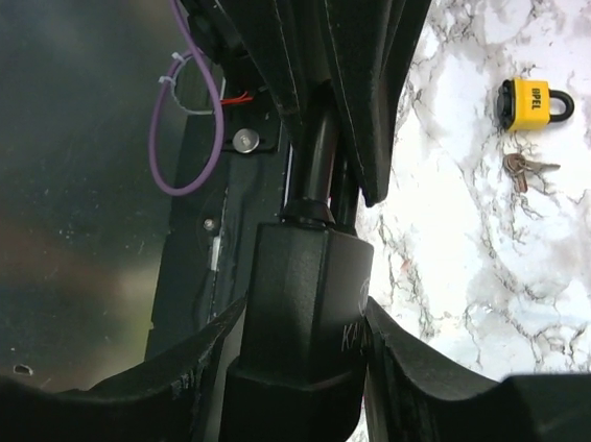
The forward distance from the fingertips along the gripper's pointing direction to the brass padlock is twenty-eight centimetres.
To grasp the brass padlock, the jaws have to slide right.
